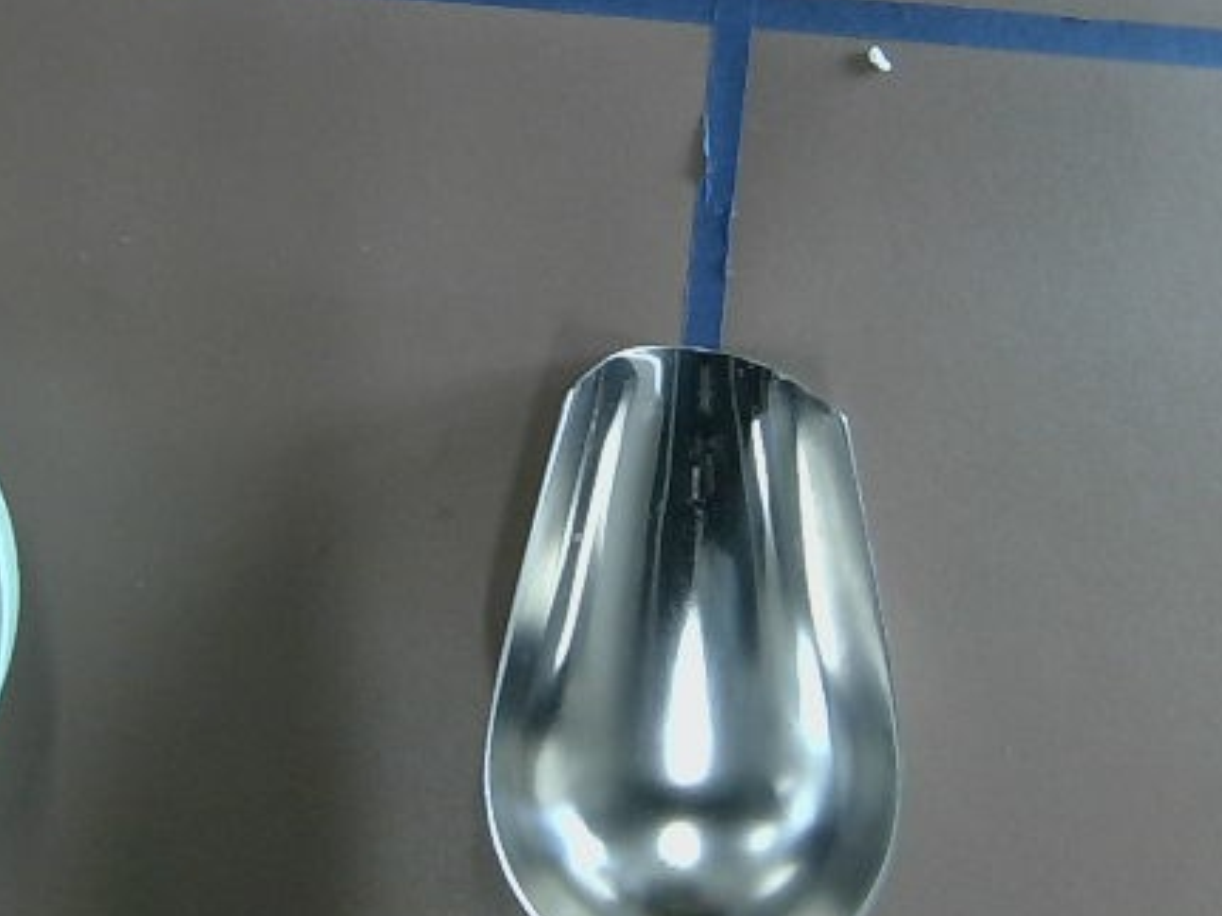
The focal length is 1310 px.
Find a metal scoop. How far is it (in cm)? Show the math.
Location: (693, 724)
Opposite edges: (503, 660), (886, 660)
Span in the image = 886 − 503 = 383 px
Physical span ≈ 9.5 cm
Distance from the camera = focal length × physical span ÷ span in the image = 1310 × 9.5 ÷ 383 = 32.5 cm
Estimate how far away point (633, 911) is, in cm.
31.6
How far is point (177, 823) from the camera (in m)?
0.35
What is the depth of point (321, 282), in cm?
34.6
